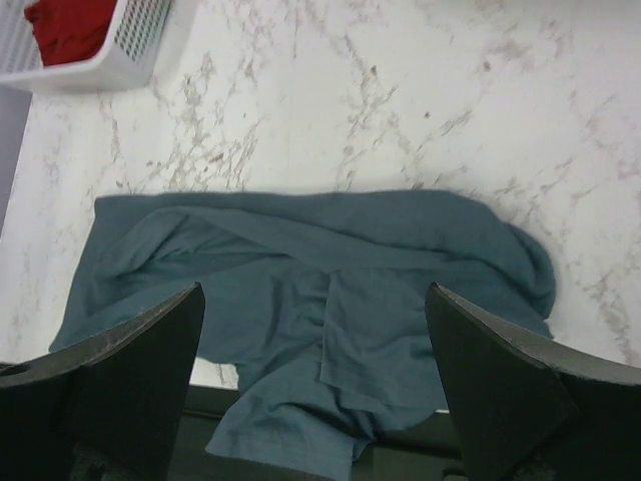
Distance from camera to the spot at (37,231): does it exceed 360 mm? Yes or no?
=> Yes.
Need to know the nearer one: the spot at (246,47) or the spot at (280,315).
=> spot at (280,315)
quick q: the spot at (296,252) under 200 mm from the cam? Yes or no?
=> No.
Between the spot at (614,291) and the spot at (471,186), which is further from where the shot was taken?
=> spot at (471,186)
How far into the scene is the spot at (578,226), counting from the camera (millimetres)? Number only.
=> 356
